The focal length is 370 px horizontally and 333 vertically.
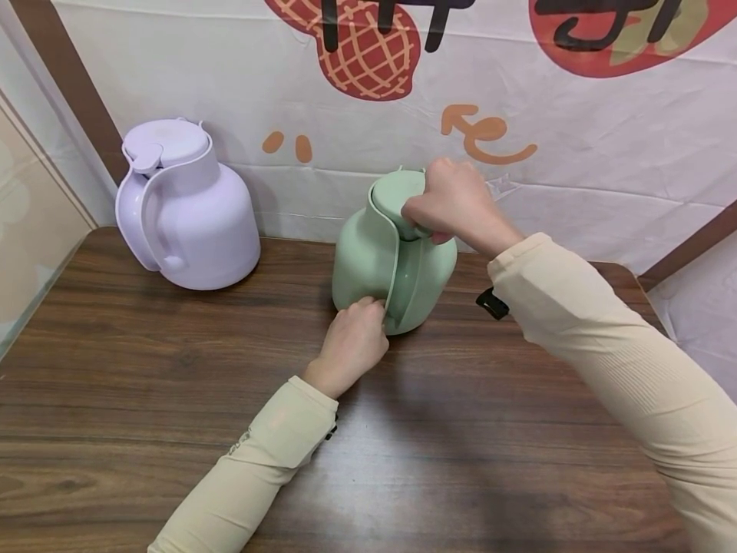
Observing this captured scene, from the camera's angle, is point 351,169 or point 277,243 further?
point 277,243

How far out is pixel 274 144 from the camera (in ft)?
1.66

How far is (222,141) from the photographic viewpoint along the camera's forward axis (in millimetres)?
499

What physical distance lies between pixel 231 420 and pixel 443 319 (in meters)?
0.35

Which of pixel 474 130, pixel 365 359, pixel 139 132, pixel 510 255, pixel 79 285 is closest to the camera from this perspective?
pixel 510 255

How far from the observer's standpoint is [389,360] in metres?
0.55

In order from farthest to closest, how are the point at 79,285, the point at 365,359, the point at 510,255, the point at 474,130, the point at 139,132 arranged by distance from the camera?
1. the point at 79,285
2. the point at 474,130
3. the point at 139,132
4. the point at 365,359
5. the point at 510,255

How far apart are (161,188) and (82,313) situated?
0.28 meters

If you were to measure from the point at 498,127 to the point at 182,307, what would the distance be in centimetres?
53.8

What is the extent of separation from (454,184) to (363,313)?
165 mm

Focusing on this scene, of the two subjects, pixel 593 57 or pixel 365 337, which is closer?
pixel 365 337

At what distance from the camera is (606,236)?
2.263 ft

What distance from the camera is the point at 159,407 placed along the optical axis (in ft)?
1.51

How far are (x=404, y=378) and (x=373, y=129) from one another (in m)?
0.39

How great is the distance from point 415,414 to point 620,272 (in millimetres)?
525

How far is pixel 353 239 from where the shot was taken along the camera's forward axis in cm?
44.2

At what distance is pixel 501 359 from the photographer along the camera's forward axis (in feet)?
1.86

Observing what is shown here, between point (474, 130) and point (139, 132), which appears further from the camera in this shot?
point (474, 130)

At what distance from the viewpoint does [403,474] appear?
17.72 inches

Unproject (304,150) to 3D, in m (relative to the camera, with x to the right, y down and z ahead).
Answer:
(-0.091, -0.198, 0.518)

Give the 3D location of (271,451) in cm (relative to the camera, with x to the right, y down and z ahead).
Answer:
(-7.8, 15.6, 29.3)

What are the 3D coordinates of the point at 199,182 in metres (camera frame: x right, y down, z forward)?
(-0.198, -0.122, 0.425)

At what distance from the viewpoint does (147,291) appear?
1.861 ft
